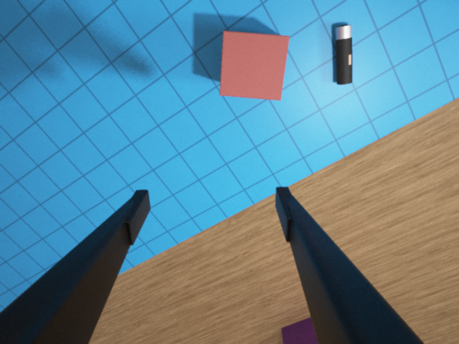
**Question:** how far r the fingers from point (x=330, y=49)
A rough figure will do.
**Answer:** 291 millimetres

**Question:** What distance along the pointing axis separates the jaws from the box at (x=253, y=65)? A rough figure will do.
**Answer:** 168 millimetres

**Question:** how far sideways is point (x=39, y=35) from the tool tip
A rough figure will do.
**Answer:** left: 229 millimetres

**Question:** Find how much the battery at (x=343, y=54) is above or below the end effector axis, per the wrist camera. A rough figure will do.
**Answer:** up: 73 millimetres

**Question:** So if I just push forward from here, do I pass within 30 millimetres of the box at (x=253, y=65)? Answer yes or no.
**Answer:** no

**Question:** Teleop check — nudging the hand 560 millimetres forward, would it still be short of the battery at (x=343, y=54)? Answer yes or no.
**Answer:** no

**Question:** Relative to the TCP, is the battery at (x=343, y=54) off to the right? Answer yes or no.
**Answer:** yes

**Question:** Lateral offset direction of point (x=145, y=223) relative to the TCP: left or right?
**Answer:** left

